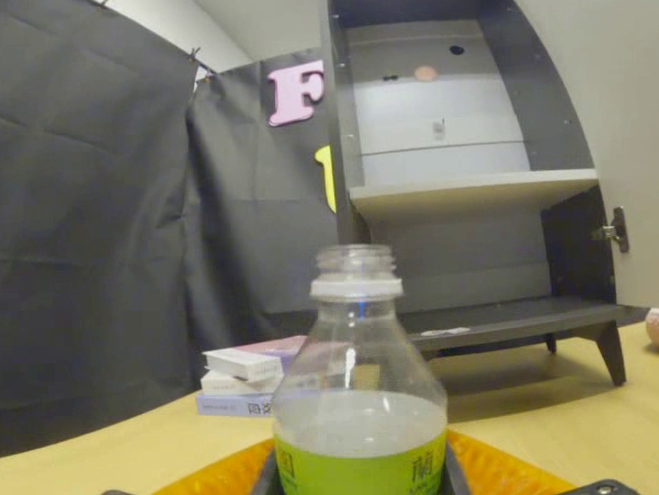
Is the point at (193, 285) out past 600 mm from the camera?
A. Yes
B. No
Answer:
A
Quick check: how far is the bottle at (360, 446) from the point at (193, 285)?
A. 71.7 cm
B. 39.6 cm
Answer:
A
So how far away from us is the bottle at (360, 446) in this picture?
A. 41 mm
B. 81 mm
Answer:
B
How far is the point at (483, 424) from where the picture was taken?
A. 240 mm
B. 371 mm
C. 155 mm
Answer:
A
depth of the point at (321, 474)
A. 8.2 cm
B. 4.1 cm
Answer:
A
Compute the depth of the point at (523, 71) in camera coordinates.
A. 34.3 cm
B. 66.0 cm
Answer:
A
